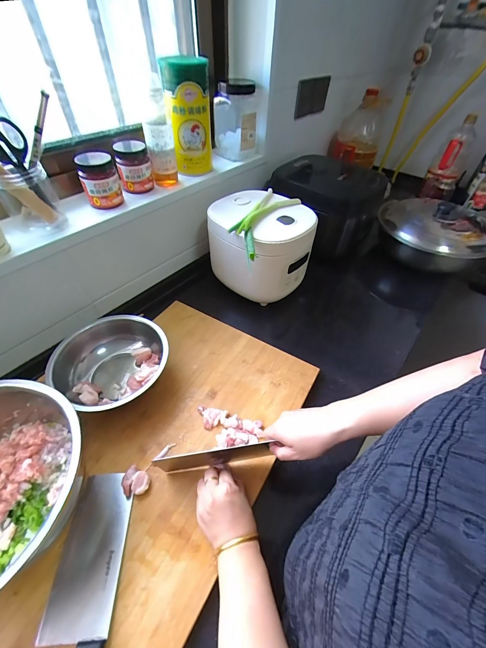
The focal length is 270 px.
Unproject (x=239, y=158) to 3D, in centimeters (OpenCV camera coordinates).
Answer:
(-1.1, -44.8, 75.4)

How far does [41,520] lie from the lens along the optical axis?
0.34 metres

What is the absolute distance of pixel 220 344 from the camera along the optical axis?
596mm

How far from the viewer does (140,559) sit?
355mm

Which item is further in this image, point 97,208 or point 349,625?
point 97,208

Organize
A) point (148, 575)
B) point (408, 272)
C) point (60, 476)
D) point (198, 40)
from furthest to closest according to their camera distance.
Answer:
point (408, 272) → point (198, 40) → point (60, 476) → point (148, 575)

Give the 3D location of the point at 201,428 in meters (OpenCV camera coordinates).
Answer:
(-0.072, 0.184, 0.474)

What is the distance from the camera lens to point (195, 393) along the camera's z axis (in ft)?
1.71

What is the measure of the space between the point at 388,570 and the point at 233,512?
238mm

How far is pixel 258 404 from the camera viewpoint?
0.51 metres

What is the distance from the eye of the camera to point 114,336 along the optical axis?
0.55 m

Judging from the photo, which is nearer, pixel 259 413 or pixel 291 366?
pixel 259 413

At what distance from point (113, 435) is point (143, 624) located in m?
0.24

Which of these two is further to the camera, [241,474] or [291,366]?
[291,366]

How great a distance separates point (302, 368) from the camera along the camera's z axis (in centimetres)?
55.8

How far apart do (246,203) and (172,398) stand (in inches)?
18.20

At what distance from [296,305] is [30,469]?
0.77m

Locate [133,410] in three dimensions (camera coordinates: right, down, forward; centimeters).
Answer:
(-19.8, 15.7, 49.1)

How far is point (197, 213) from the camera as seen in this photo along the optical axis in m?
0.69

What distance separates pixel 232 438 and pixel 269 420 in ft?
0.24

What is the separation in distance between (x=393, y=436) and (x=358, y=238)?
65.3 cm

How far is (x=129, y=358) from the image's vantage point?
56.6cm

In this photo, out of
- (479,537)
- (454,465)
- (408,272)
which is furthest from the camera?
(408,272)
